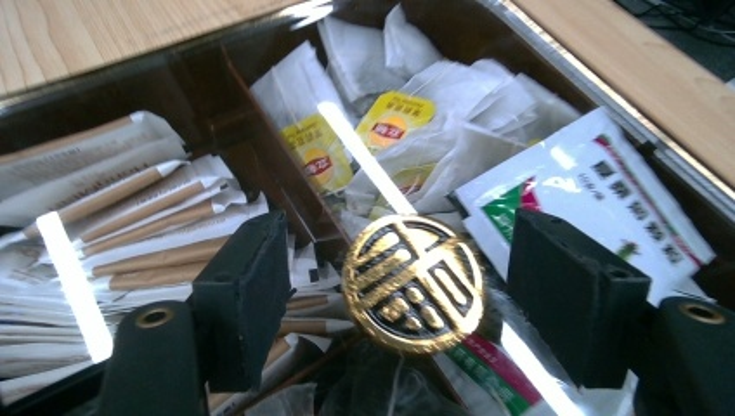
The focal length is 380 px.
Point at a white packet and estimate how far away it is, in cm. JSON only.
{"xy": [37, 165], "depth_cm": 12.8}
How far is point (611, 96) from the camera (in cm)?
15.6
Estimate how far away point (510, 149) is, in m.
0.15
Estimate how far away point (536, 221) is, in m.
0.09
